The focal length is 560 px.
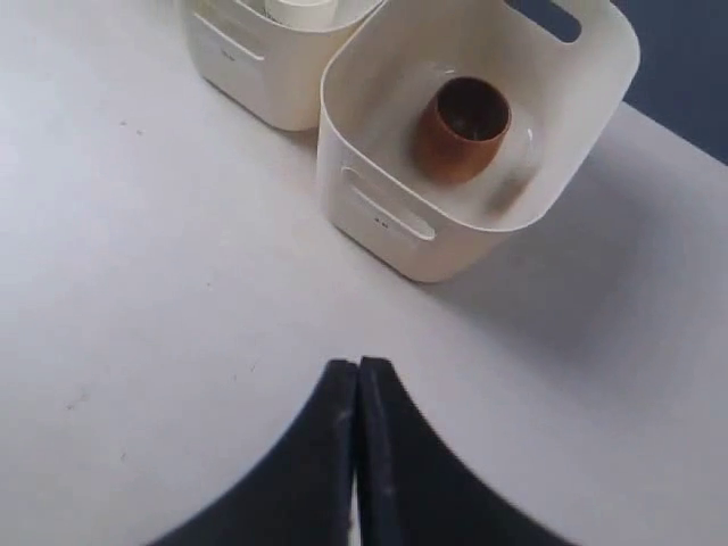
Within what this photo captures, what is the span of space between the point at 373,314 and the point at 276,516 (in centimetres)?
40.2

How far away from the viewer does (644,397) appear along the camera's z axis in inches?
18.90

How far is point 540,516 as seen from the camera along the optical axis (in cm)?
42.8

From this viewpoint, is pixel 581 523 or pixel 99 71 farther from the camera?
pixel 99 71

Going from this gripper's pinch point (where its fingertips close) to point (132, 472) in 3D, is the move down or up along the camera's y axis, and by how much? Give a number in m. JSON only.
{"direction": "down", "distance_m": 0.123}

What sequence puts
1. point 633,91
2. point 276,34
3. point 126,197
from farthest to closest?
point 633,91 > point 126,197 > point 276,34

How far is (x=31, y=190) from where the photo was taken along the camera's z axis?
1.489 ft

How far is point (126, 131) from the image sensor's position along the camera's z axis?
0.486 meters

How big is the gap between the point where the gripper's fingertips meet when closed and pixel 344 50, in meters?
0.308

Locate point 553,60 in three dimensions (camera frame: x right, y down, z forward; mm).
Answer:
(169, -167, 499)

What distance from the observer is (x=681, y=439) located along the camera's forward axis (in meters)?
0.472

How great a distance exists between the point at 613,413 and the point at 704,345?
0.118 metres

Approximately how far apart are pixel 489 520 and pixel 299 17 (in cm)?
55.5

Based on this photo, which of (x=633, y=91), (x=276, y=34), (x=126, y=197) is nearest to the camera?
(x=276, y=34)

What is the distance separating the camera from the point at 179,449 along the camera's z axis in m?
0.402

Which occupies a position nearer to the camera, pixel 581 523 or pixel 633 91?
pixel 581 523

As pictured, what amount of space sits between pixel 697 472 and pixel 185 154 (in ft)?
1.652

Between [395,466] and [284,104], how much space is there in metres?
0.427

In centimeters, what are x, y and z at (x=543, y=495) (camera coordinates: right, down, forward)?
(13.9, 18.9, 43.4)

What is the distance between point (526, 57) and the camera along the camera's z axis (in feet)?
1.692

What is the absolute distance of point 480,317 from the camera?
480mm

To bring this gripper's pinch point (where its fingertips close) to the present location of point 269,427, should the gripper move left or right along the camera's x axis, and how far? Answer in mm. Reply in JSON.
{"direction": "left", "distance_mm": 69}

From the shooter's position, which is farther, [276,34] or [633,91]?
[633,91]

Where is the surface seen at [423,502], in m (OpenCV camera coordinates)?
(0.007, 0.030, 0.068)

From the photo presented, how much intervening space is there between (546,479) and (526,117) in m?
0.325

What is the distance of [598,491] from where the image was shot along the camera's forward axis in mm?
443

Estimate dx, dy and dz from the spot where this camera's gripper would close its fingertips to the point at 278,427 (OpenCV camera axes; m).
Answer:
(-0.062, 0.100, 0.299)
